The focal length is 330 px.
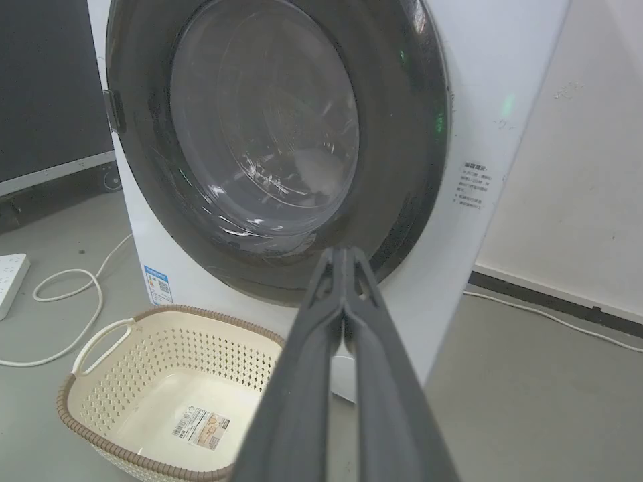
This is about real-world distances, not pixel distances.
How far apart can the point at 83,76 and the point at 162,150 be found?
84.9 cm

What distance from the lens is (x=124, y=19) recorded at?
1.506 ft

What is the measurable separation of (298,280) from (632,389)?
2.754 ft

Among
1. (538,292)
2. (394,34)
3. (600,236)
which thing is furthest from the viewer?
(538,292)

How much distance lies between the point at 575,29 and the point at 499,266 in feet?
1.89

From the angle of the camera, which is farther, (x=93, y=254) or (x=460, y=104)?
(x=93, y=254)

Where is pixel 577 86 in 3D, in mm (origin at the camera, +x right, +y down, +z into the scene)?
(561, -342, 701)

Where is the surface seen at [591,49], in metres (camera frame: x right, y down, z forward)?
(0.568, -0.404, 0.669)

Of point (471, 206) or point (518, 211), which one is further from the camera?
point (518, 211)

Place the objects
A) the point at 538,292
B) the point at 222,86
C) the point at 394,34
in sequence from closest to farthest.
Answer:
the point at 394,34 → the point at 222,86 → the point at 538,292

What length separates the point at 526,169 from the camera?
80.8cm

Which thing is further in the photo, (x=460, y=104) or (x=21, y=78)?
(x=21, y=78)

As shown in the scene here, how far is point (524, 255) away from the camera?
0.88 meters

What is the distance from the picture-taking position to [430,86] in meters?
0.30

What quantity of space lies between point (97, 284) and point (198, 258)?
50.3cm

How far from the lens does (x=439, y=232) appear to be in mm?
403

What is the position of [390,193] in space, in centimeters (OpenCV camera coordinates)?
(7.7, -5.2, 36.4)

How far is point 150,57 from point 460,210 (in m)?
0.47

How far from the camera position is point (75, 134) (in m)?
1.13

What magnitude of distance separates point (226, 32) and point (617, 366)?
3.546 feet

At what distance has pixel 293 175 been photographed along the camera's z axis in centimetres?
51.4

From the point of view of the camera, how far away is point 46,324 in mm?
758

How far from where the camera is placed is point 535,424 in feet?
2.01
